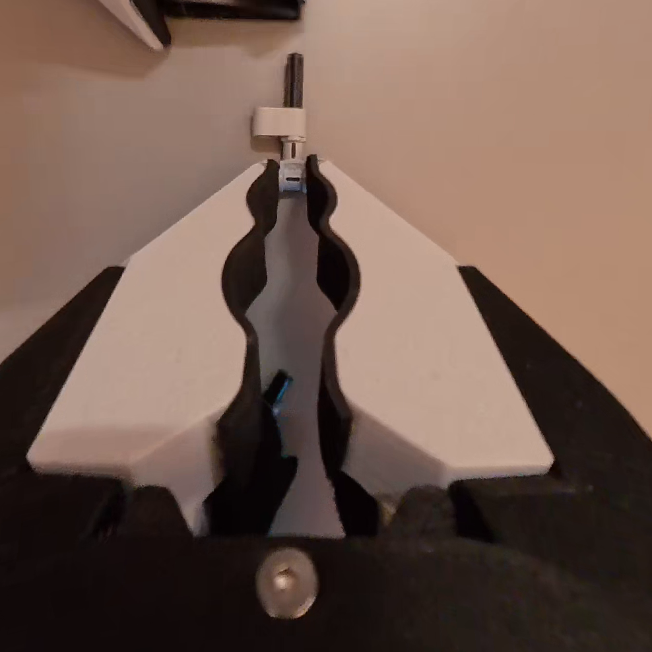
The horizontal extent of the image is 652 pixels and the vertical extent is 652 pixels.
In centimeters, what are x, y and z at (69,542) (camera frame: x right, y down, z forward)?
(-2.7, 2.1, 6.0)

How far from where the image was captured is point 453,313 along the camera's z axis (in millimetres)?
88

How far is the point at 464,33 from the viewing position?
14.5 cm

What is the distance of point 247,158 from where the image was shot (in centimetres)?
14.7

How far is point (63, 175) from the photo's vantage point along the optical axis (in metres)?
0.14

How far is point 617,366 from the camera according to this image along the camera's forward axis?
172 mm

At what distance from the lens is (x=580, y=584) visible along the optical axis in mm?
57

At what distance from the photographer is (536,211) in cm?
15.9

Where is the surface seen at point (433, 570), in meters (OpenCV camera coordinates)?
(0.010, 0.022, 0.057)

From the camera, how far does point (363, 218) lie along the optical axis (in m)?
0.10

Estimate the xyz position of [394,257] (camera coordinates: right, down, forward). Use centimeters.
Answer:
(1.2, -1.4, 9.7)

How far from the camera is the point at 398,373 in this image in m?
0.08
